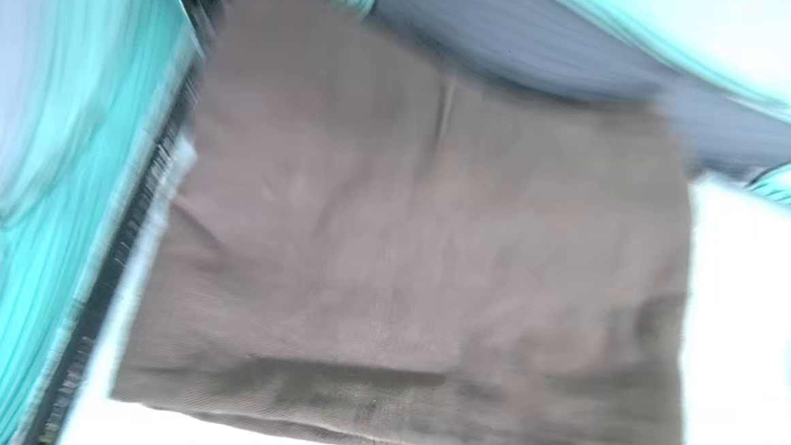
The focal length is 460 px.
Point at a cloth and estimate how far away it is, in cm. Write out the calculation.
Pixel: (417, 280)
Opposite edges: (182, 186), (684, 303)
Size in pixels = sqrt((684 - 182)^2 + (303 - 186)^2) = 515 px
Physical size ≈ 31.9 cm
Distance = focal length * physical size / size in pixels = 460 * 31.9 / 515 = 28.5 cm
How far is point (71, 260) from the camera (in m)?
0.32
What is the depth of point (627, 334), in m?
0.28
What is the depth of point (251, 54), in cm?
29.1
